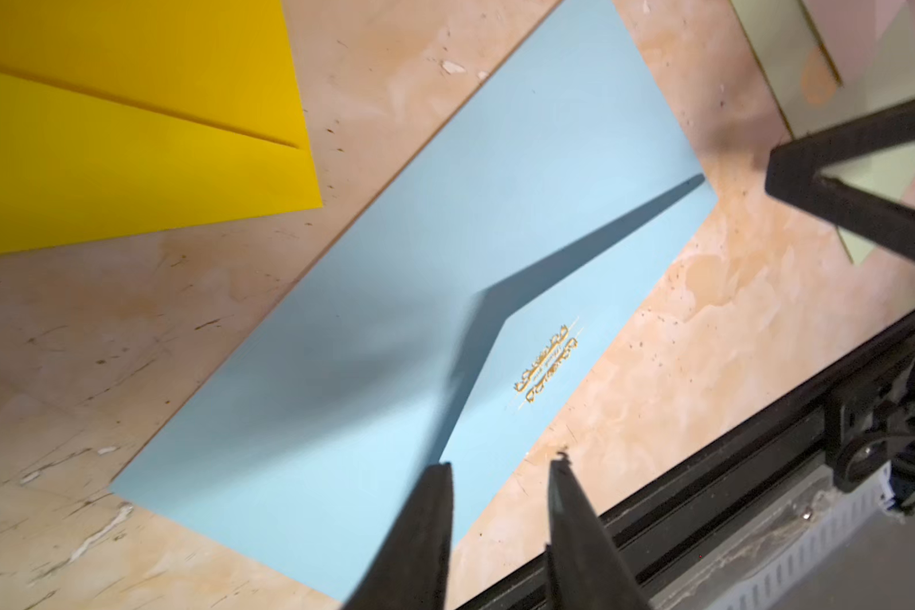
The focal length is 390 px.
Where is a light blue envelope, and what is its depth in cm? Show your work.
Position in the image: (531, 226)
Endpoints: (245, 554), (665, 102)
Apparent size = sqrt((665 - 245)^2 + (554 - 102)^2) = 617 px
Physical size: about 22.2 cm
Depth = focal length * physical size / apparent size = 390 * 22.2 / 617 = 14.0 cm
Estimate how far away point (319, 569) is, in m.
0.137
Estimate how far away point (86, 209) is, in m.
0.097
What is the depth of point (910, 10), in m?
0.219
